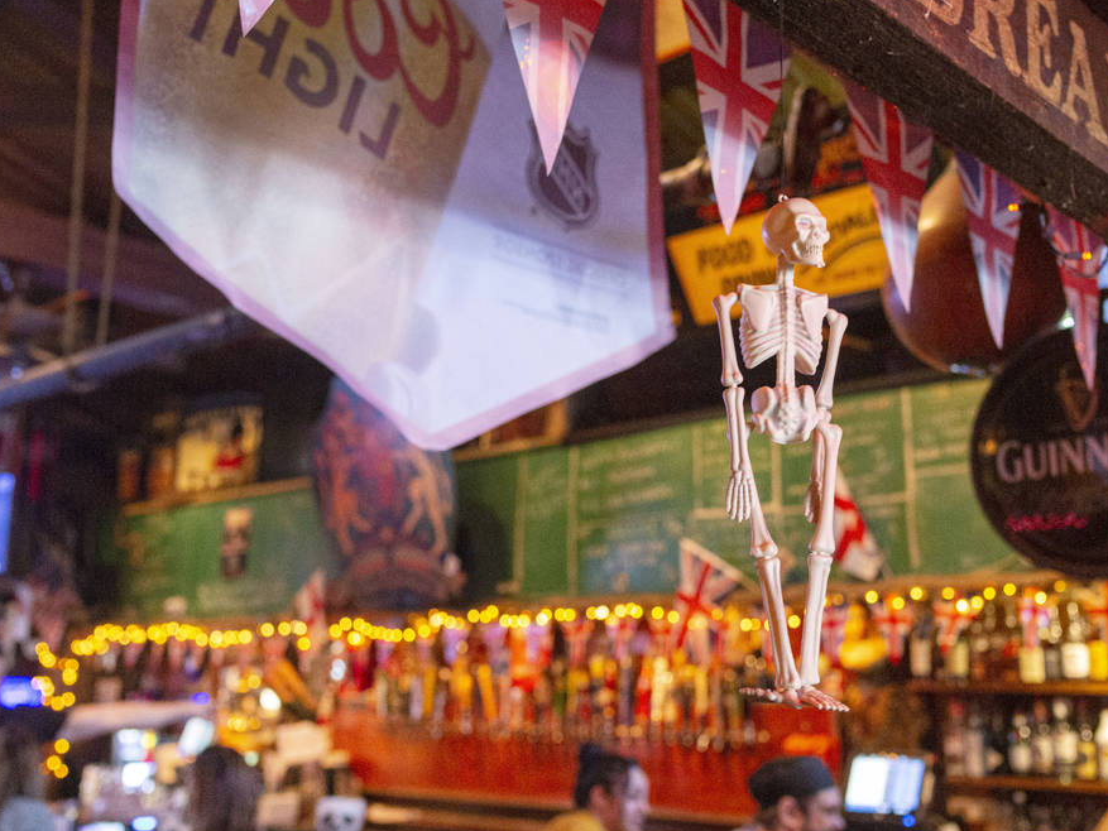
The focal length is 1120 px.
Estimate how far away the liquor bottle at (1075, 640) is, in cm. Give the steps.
Edges: (1071, 601), (1077, 680)
Real size ≈ 35.7 cm
Size in pixels = √((1077 - 1071)² + (680 - 601)²) = 79 px
Depth = focal length × real size / size in pixels = 1120 × 35.7 / 79 = 506.1 cm
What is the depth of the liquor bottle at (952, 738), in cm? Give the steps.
Edges: (954, 699), (953, 776)
Real size ≈ 36.7 cm
Size in pixels = √((954 - 953)² + (776 - 699)²) = 77 px
Depth = focal length × real size / size in pixels = 1120 × 36.7 / 77 = 533.8 cm
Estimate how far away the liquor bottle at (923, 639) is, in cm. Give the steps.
Edges: (921, 602), (921, 678)
Real size ≈ 37.5 cm
Size in pixels = 678 - 602 = 76 px
Depth = focal length × real size / size in pixels = 1120 × 37.5 / 76 = 552.6 cm
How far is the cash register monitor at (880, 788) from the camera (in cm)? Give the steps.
Edges: (846, 784), (922, 784)
Real size ≈ 33.8 cm
Size in pixels = 922 - 846 = 76 px
Depth = focal length × real size / size in pixels = 1120 × 33.8 / 76 = 498.1 cm
